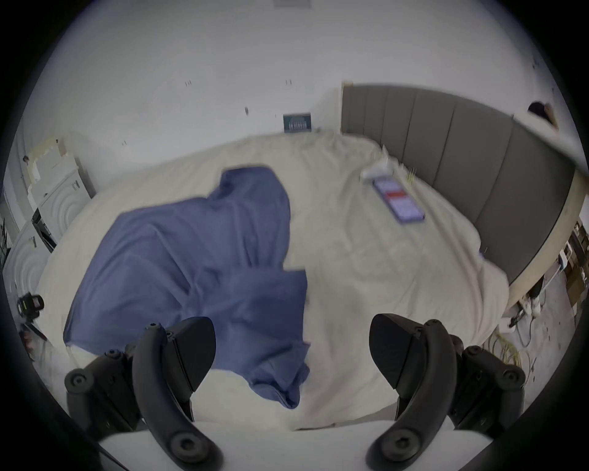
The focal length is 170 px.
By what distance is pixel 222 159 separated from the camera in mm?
671

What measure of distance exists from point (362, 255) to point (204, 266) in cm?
27.6

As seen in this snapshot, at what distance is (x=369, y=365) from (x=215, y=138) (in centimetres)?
128.1

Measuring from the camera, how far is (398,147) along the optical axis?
480 mm

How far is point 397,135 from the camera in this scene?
0.467 m

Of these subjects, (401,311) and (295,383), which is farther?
(401,311)

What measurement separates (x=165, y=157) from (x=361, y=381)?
147.6 centimetres

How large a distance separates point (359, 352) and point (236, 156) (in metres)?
0.776

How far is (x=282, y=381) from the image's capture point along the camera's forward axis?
0.471ft

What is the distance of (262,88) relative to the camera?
79.1cm

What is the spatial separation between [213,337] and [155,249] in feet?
1.124

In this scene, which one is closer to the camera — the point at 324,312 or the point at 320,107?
the point at 324,312

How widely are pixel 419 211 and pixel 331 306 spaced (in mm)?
317

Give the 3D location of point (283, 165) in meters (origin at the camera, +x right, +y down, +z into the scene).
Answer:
(-0.036, -0.236, 0.552)

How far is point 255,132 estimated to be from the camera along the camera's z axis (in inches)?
38.67

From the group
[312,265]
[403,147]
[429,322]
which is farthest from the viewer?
[403,147]

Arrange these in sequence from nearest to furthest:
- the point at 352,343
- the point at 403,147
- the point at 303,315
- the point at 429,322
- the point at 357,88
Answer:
the point at 429,322
the point at 352,343
the point at 303,315
the point at 403,147
the point at 357,88

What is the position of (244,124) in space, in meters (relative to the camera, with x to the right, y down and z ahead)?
(-0.321, -0.708, 0.931)

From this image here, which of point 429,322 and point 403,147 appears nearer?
point 429,322

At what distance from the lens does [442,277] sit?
23.6 cm

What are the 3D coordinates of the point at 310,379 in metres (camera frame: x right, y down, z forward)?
(0.020, 0.178, 0.167)

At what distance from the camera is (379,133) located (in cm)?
56.6

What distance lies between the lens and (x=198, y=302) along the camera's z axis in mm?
220
